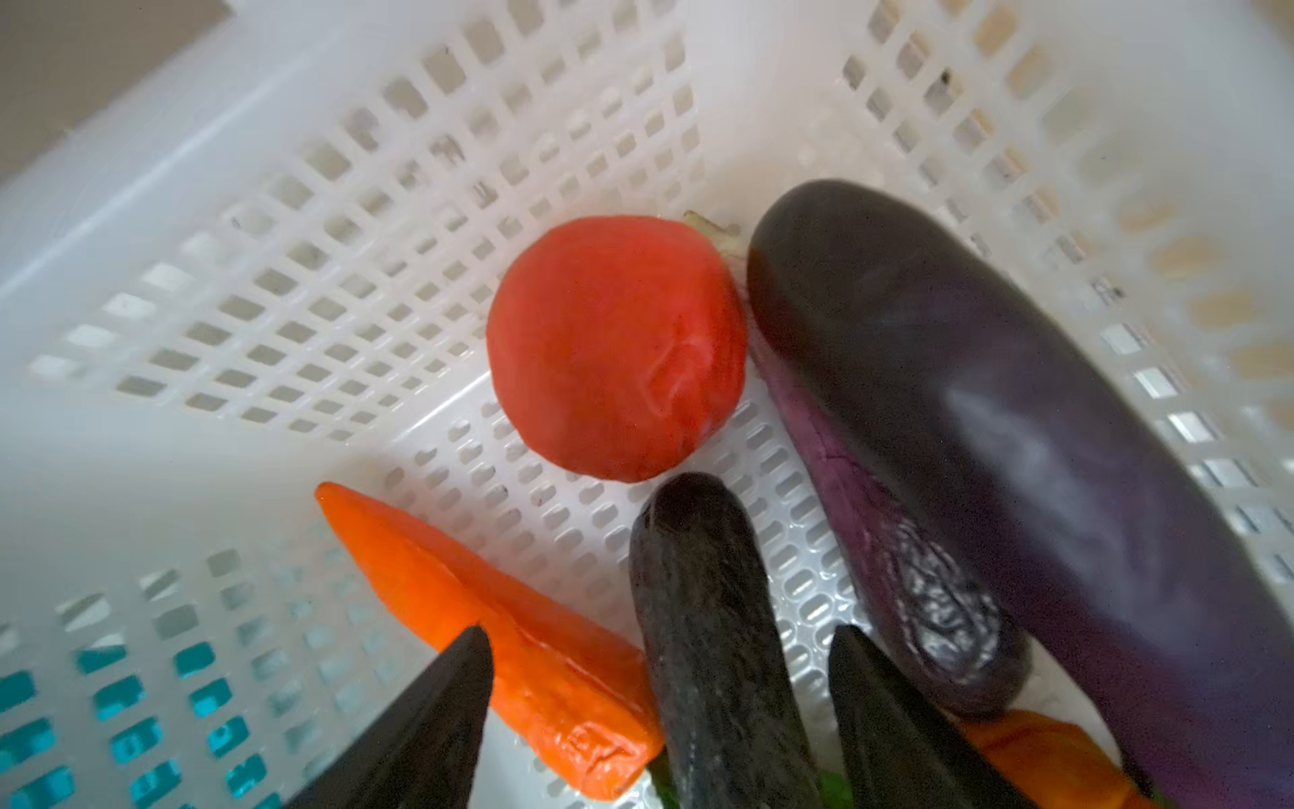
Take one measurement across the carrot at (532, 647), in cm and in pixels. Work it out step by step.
Physical size ≈ 11.5 cm
Edges: (389, 506), (648, 762)
Size in pixels = √((648 − 389)² + (762 − 506)²) = 364 px
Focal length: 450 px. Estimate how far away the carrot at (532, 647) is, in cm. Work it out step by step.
Distance = focal length × physical size / size in pixels = 450 × 11.5 / 364 = 14.2 cm
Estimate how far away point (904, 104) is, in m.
0.11
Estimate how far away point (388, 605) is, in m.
0.15
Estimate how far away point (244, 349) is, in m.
0.12
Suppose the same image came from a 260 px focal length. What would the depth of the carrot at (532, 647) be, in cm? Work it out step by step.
Distance = focal length × physical size / size in pixels = 260 × 11.5 / 364 = 8.2 cm
